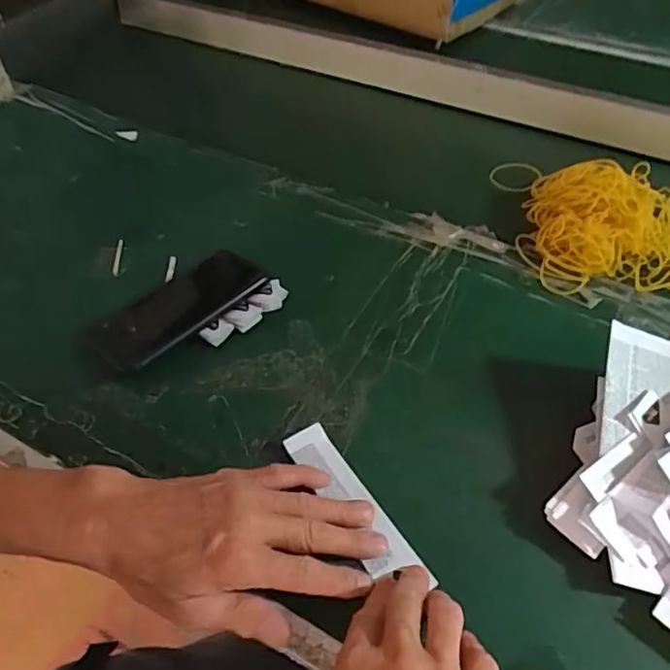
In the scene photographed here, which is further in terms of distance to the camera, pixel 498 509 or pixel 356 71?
pixel 356 71

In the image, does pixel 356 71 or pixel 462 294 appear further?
pixel 356 71

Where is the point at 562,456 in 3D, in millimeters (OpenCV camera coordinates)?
(169, 91, 425)

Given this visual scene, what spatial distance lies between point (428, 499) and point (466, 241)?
0.909 feet

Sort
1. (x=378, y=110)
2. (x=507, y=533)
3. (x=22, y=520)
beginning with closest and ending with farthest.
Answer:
(x=22, y=520) → (x=507, y=533) → (x=378, y=110)

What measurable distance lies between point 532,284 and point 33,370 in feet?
1.487

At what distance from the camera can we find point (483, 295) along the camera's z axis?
542mm

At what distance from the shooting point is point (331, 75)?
2.504 feet

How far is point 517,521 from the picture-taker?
400mm

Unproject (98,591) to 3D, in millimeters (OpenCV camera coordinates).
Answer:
(-414, 450, 1001)

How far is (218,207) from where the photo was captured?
605 mm

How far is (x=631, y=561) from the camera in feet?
1.198

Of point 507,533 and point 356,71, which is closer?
point 507,533

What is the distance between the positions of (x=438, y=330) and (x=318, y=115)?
0.492m

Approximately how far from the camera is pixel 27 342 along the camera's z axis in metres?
0.499

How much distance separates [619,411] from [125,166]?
558 mm

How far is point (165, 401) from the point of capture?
0.463 meters

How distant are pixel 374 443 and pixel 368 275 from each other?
19.2 centimetres

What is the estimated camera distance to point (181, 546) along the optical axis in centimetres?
33.6

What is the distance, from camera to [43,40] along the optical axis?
1.045m

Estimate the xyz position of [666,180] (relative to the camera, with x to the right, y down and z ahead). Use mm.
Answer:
(355, -166, 611)

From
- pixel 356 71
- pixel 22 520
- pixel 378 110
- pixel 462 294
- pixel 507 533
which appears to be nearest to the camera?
pixel 22 520

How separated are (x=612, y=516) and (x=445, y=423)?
0.430 ft
